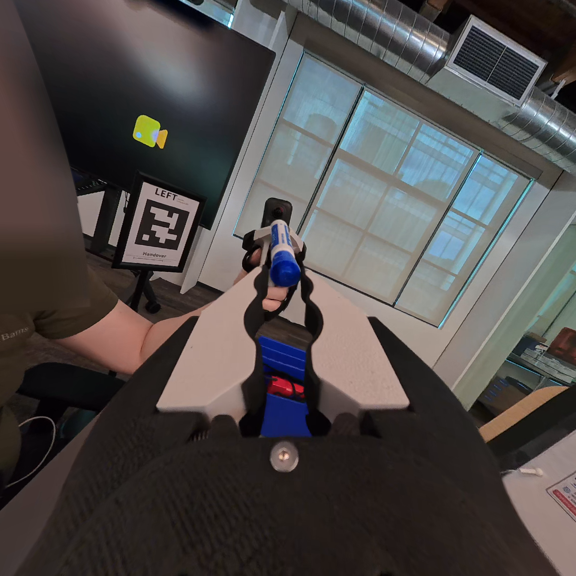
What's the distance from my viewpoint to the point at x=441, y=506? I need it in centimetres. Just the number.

4

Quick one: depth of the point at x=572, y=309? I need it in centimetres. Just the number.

322

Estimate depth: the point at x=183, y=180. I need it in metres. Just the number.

1.36

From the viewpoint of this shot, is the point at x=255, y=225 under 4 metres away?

yep

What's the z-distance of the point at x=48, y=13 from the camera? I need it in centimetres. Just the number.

117

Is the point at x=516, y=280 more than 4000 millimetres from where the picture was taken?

nope

